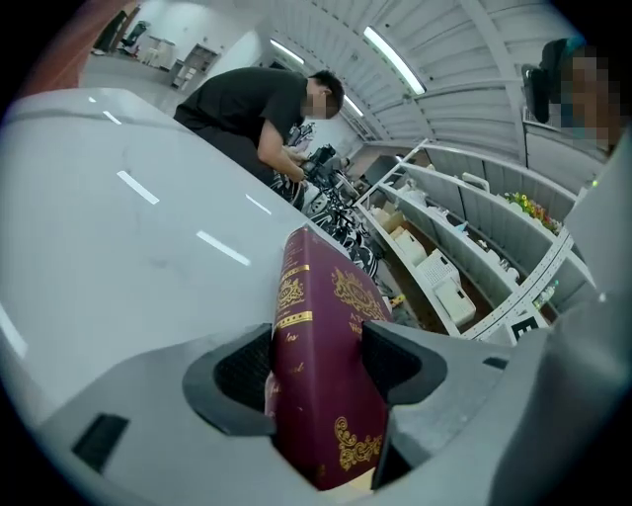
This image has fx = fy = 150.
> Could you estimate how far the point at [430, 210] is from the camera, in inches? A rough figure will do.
43 inches
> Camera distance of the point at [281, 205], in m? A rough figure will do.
0.39 metres
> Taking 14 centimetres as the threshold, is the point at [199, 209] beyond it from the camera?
Yep
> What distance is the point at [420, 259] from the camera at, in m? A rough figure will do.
1.07 metres
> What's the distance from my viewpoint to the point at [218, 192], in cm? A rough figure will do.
23 centimetres
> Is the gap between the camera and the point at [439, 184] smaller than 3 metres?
Yep
